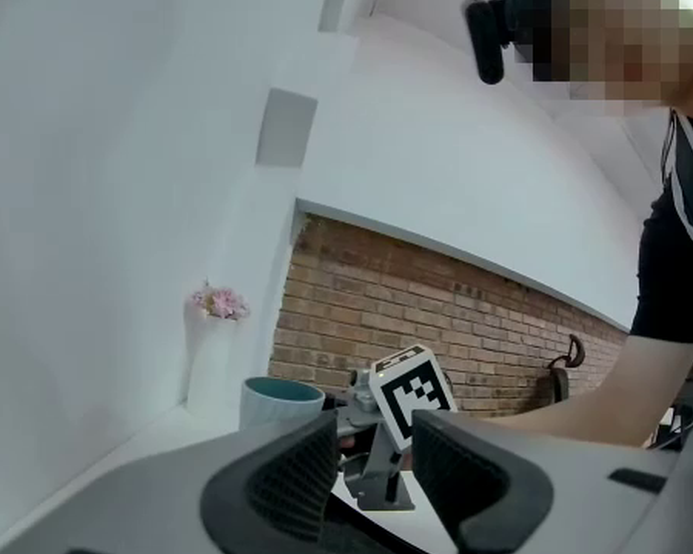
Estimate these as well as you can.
(1) What's the depth of the spot at <378, 319> in this frame, in m?
Solution: Roughly 0.843 m from the viewpoint.
(2) How much distance separates the camera from the spot at <496, 174>, in m?
Solution: 0.958 m or so.
(3) In this picture, how far from the camera is the spot at <381, 340>, in m?
Solution: Looks like 0.829 m.
(4) Along the viewing direction, how far away is the spot at <274, 454>, in m?
Solution: That's 0.065 m.
(5) What's the z-distance of the spot at <299, 439> from the camera, in m?
Solution: It's roughly 0.077 m from the lens.
(6) For this image, determine the depth of the spot at <589, 231>. (in m)
Solution: 1.114 m, roughly.
(7) I need the actual distance from the spot at <496, 174> to the spot at <274, 454>, not the on-screen one. (in m)
Solution: approx 1.294 m
(8) Would the spot at <353, 330> be more than 1 m from the camera in this shot? (yes/no)
Solution: No
